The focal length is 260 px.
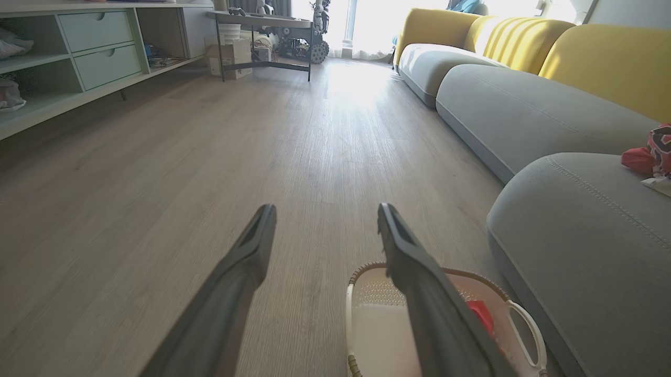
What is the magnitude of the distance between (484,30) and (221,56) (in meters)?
2.309

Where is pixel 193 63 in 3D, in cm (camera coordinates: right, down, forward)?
(-130.7, -111.5, 236.2)

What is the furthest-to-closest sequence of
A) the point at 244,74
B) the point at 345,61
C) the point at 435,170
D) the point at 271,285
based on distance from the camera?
the point at 345,61 > the point at 244,74 > the point at 435,170 > the point at 271,285

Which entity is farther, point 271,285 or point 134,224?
point 134,224

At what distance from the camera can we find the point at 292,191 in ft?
3.023

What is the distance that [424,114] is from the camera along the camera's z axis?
1.821 m

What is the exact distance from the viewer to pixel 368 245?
740 millimetres

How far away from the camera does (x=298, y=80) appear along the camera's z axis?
2344 millimetres

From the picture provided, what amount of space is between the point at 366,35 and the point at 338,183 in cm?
343.0

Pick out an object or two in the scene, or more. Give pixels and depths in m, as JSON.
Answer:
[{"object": "basket", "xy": [367, 324], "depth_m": 0.484}]

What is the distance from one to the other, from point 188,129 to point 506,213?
1379 millimetres

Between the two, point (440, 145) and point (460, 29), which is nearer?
point (440, 145)

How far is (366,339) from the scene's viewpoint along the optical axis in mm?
464

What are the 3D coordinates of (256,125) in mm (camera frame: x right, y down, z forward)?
(-421, -307, 1393)

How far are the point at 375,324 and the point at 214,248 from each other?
45.4 centimetres

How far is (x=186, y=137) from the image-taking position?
1206mm

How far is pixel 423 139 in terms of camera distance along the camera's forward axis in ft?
4.679

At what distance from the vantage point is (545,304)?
48.2 centimetres
